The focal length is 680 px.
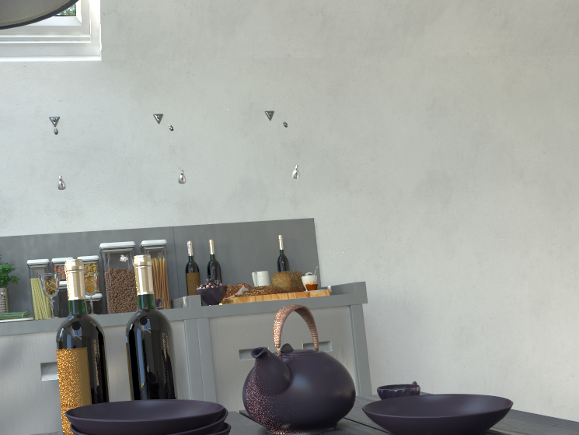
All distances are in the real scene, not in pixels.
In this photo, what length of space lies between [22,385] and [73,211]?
3.29ft

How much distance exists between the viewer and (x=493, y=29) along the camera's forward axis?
4.11m

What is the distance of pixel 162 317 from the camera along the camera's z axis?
1.24 meters

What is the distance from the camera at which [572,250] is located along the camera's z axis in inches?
165

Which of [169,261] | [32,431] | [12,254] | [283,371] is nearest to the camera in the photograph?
[283,371]

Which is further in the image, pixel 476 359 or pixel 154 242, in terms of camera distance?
pixel 476 359

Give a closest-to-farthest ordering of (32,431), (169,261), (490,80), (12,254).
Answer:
(32,431) < (12,254) < (169,261) < (490,80)

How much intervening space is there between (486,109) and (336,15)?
1063 millimetres

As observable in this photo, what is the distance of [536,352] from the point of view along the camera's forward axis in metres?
4.01

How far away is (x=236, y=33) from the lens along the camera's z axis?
3.64m

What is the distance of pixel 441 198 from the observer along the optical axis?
13.0 feet

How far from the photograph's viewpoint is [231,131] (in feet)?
12.0

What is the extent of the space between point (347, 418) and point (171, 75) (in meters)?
2.64

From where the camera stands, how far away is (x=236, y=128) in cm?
366

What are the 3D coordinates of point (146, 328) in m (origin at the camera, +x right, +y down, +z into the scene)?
(-0.26, 0.20, 1.22)

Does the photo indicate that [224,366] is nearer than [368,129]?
Yes

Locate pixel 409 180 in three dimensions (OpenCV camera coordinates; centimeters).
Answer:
(67, -20, 393)

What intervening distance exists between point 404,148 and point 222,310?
5.25ft

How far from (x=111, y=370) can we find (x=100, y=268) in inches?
28.1

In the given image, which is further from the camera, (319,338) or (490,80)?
(490,80)

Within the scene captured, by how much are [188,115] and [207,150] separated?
209 millimetres

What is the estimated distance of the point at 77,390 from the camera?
115cm

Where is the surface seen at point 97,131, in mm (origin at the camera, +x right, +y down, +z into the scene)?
(-973, -443, 3427)
